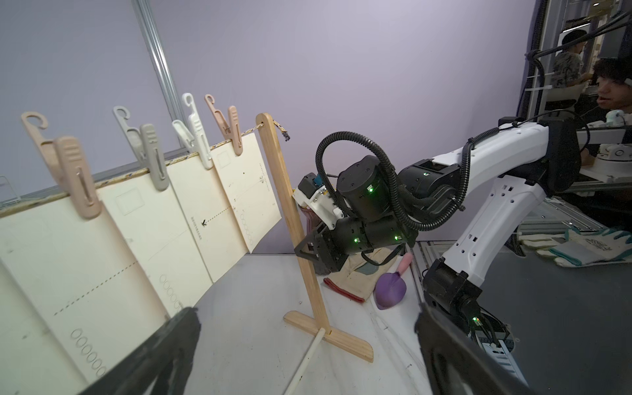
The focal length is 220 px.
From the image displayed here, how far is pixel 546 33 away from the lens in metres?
0.50

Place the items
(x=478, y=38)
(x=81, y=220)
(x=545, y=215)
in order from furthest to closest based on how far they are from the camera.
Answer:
(x=545, y=215), (x=478, y=38), (x=81, y=220)

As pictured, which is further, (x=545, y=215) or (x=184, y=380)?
(x=545, y=215)

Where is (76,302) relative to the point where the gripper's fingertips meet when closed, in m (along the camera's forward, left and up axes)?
(0.070, 0.176, -0.025)

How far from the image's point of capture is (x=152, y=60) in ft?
2.27

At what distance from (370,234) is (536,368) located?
0.40 meters

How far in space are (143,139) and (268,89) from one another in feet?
1.81

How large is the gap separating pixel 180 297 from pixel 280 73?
617 mm

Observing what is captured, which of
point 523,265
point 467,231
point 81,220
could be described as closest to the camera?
point 81,220

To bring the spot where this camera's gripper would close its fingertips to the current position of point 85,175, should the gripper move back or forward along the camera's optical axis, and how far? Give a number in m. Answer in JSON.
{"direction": "forward", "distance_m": 0.072}

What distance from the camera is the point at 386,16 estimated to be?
0.57 metres

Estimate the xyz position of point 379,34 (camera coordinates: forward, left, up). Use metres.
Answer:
(0.581, -0.180, 0.392)

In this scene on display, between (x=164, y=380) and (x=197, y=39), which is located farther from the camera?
(x=197, y=39)

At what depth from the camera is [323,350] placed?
479 mm

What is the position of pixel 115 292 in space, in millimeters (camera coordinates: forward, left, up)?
(187, 165, -78)

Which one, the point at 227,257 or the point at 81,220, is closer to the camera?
the point at 81,220

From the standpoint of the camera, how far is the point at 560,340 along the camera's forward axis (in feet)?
1.40

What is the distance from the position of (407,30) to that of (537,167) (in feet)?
1.39

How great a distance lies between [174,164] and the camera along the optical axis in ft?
0.76

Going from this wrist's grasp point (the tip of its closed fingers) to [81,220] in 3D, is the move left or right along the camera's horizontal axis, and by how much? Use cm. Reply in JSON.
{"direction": "left", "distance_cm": 17.5}

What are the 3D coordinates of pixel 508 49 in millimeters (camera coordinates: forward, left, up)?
(541, -483, 331)

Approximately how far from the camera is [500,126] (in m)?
0.39

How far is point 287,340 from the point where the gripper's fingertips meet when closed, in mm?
498

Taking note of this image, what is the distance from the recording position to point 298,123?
70.6 cm

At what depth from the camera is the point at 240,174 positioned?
12.22 inches

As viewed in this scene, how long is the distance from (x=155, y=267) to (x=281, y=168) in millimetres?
215

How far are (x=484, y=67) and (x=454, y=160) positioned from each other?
0.41 metres
